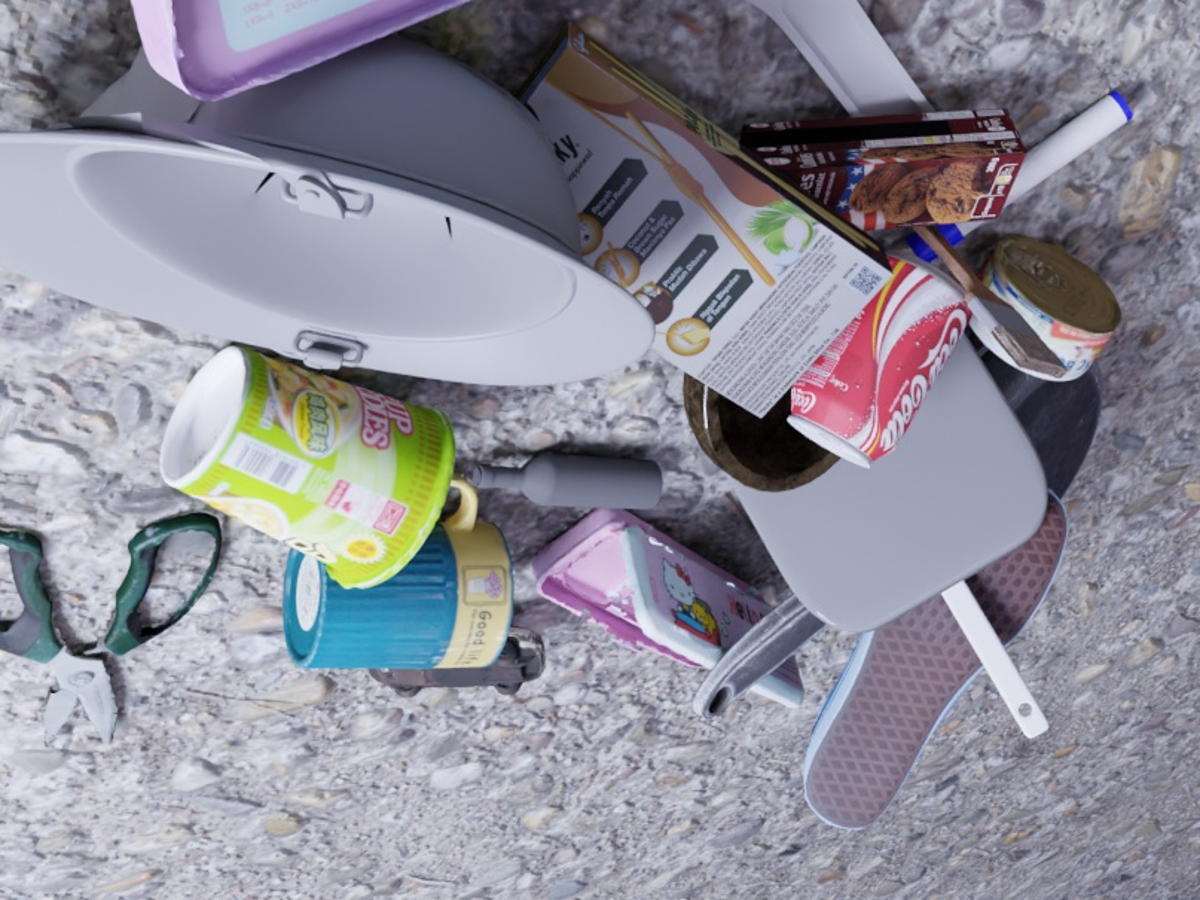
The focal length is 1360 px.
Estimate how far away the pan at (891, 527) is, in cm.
87.0
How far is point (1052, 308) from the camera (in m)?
0.78
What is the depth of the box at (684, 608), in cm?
88.5
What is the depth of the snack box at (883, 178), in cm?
69.3
